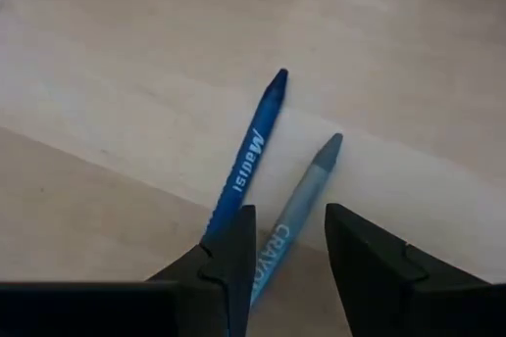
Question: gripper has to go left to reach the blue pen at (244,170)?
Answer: Yes

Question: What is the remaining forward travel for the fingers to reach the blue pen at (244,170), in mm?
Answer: 17 millimetres

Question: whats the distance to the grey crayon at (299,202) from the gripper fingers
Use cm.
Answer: 1.3 centimetres

